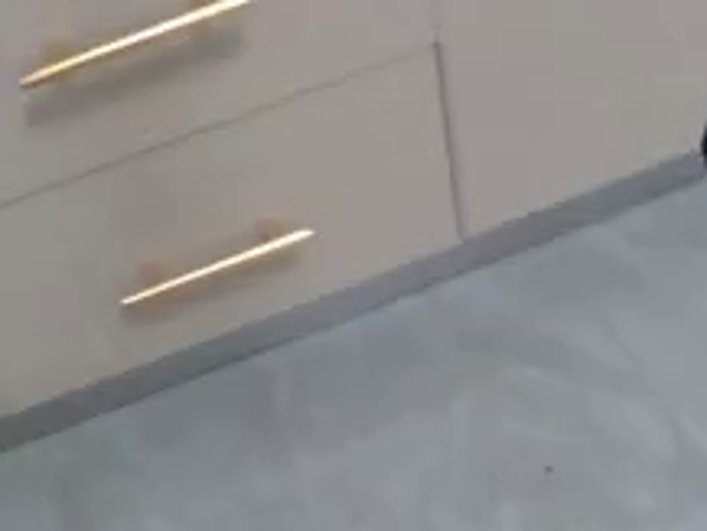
(1) Who's closer to the camera, the point at 281,187 or the point at 679,288?
Solution: point at 281,187
(2) How much greater is the camera distance to the point at 324,291 than to the point at 60,89, in centimeters? No need to be exact. Just the number.
Solution: 26
(3) How much distance separates the camera from the point at 389,242, in centimeters? No need to be exact. Just the number.
Solution: 88
(4) does the point at 571,232 sit closer to the lens than the point at 447,154 does
Yes or no?
Solution: no
